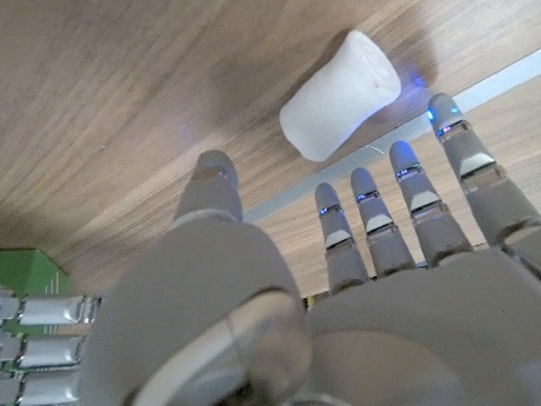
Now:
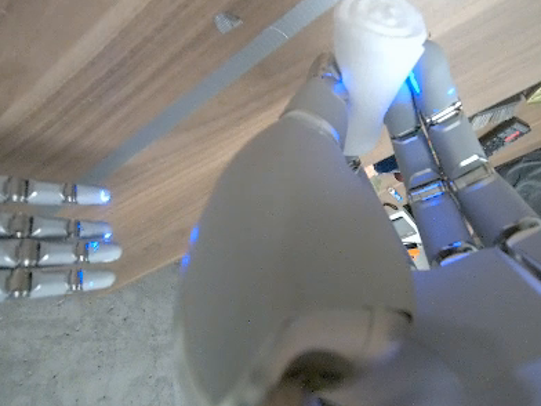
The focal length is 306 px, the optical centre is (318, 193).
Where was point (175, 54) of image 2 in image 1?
[261, 171]
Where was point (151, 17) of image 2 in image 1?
[242, 144]
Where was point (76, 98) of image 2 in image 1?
[159, 207]
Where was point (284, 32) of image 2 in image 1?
[381, 149]
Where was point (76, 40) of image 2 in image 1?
[166, 165]
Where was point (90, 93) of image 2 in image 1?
[173, 202]
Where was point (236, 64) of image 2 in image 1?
[323, 176]
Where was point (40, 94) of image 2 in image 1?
[127, 204]
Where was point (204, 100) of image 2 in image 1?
[284, 205]
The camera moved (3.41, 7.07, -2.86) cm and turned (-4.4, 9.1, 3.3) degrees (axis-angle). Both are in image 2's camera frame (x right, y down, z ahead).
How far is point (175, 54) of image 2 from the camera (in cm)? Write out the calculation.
Match in image 1: (261, 171)
Lens distortion: small, but non-square pixels can throw off triangulation
Depth by eye: about 23.5 cm
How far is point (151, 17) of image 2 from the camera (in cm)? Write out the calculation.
Match in image 1: (242, 144)
Lens distortion: small, but non-square pixels can throw off triangulation
Depth by eye: about 20.7 cm
